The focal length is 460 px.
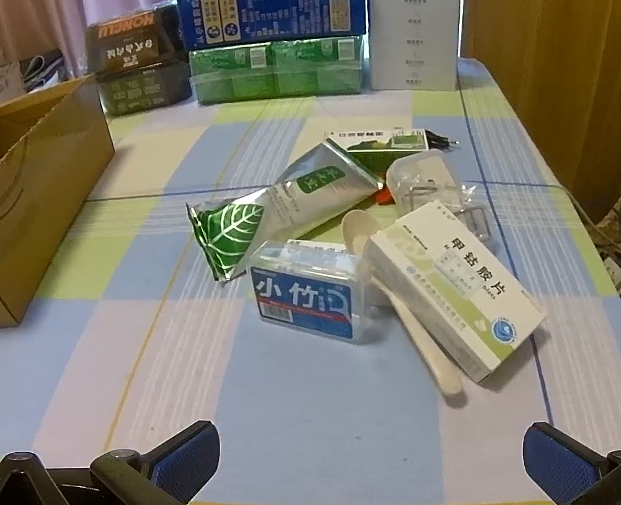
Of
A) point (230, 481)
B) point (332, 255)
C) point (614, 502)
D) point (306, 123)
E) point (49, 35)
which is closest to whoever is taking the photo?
point (614, 502)

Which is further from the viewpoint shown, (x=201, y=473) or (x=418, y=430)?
(x=418, y=430)

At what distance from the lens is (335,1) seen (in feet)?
1.951

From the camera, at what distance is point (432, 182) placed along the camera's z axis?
0.413m

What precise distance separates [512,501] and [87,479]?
0.233 metres

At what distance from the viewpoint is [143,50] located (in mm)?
668

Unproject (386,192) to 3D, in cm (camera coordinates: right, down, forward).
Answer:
(7.5, -6.1, 46.4)

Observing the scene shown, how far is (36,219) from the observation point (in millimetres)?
428

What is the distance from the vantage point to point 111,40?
65.1 cm

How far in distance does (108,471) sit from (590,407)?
0.294 metres

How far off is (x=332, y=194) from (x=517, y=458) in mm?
284

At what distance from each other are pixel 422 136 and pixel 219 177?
0.774ft

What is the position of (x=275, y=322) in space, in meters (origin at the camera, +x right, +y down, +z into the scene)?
(-0.027, 0.052, 0.351)

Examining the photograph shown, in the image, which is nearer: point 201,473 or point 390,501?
point 201,473

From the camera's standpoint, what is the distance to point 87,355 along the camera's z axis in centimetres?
34.5

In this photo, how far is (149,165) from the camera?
589 millimetres

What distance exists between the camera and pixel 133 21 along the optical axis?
64.1 centimetres
